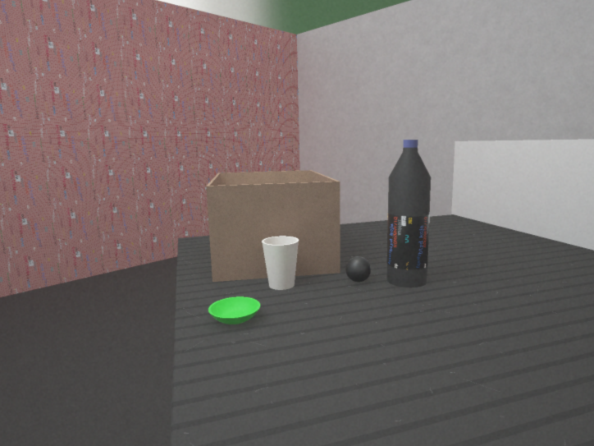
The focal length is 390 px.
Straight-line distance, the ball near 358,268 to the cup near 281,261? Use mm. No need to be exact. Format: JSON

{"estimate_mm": 169}

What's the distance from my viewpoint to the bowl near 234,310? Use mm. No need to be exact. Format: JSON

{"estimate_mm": 732}

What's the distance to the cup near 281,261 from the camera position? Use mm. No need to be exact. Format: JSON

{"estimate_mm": 820}

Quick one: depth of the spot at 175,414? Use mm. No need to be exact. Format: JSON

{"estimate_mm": 464}

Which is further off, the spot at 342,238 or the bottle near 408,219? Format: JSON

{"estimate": "spot at 342,238"}

